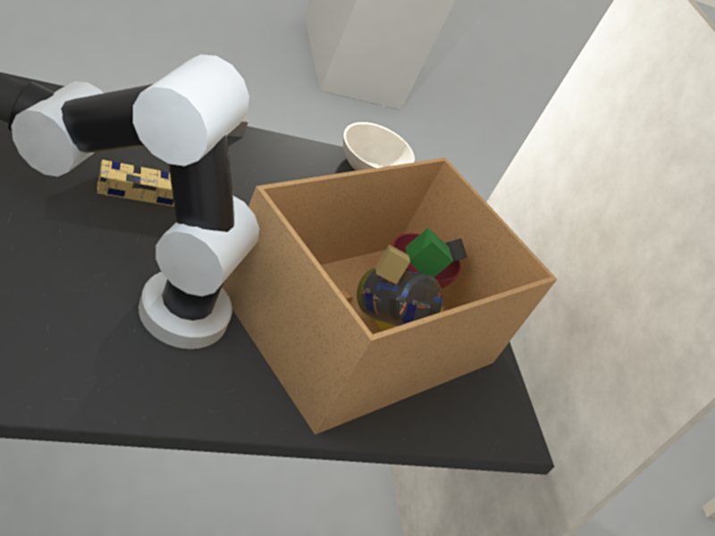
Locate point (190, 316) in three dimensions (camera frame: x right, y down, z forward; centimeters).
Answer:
(-24.5, 7.2, 121.4)

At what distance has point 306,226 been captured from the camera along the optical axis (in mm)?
1338

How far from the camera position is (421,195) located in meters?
1.482

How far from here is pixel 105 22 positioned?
10.541ft

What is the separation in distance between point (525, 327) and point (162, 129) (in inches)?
38.32

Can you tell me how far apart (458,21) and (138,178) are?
11.341 ft

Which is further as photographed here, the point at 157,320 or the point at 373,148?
the point at 373,148

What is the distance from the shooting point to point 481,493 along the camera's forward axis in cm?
179.0

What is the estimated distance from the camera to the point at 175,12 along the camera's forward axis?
345.9 centimetres

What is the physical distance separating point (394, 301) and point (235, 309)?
257 millimetres

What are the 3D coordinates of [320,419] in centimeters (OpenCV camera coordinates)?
(-5.3, 21.8, 118.5)

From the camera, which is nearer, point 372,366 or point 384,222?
point 372,366

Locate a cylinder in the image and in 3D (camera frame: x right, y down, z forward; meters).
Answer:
(457, 249), at (0.166, -0.031, 1.372)

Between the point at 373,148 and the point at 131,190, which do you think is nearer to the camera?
the point at 131,190

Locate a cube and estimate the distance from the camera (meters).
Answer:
(429,253), 1.276 meters

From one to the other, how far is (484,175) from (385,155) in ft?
5.837

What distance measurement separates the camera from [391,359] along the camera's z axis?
1.154 metres

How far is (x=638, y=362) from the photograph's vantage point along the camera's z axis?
1.399 metres

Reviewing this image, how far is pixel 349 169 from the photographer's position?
5.599 feet
